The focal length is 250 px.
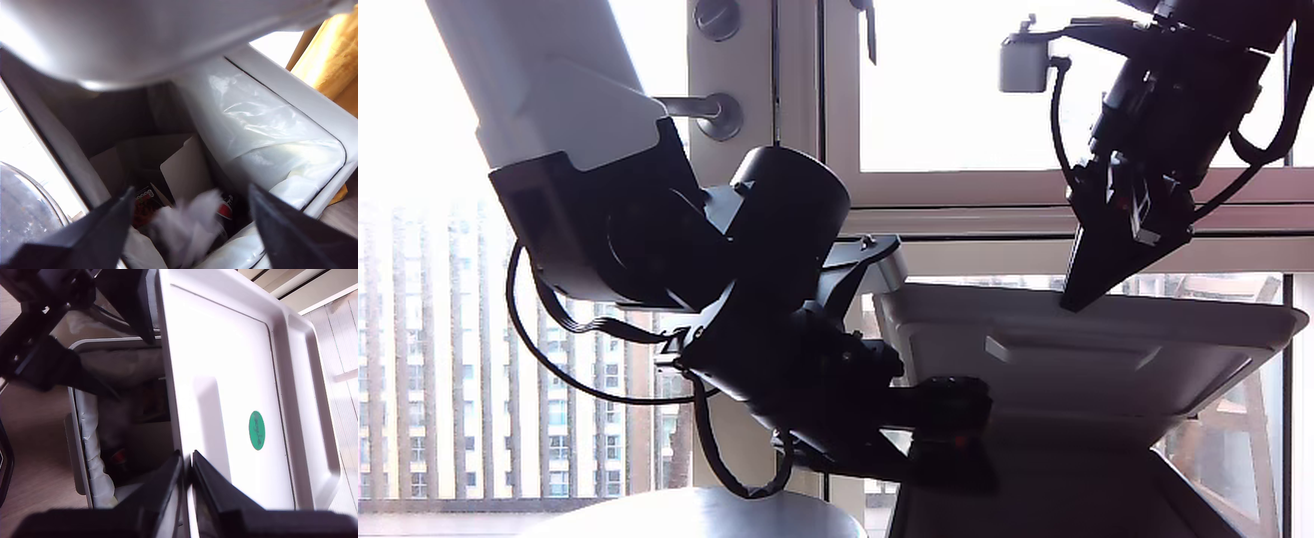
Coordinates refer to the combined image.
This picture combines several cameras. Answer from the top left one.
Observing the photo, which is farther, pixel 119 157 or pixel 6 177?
pixel 119 157

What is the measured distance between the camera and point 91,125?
45.3 cm

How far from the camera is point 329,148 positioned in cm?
24.2

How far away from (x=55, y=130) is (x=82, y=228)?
0.556ft

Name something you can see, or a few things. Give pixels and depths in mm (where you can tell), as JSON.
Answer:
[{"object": "crumpled white-grey paper ball", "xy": [188, 226]}, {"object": "pale translucent plastic liner", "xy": [257, 134], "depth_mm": 311}]

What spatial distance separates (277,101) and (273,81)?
2.7 centimetres

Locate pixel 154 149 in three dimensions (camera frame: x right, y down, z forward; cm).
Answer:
(-6.3, 2.1, 52.1)

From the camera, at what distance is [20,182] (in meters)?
0.22

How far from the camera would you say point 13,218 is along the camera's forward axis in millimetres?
197

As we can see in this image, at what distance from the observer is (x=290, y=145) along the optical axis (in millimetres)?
276

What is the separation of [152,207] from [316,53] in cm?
43.4

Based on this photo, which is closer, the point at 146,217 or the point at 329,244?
the point at 329,244

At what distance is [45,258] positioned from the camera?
0.210 ft

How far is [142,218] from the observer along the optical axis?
1.261 ft

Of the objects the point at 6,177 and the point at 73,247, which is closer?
the point at 73,247

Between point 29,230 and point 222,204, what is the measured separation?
295mm

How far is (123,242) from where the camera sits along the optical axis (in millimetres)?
114

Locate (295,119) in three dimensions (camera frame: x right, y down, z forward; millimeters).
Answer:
(115, -22, 266)
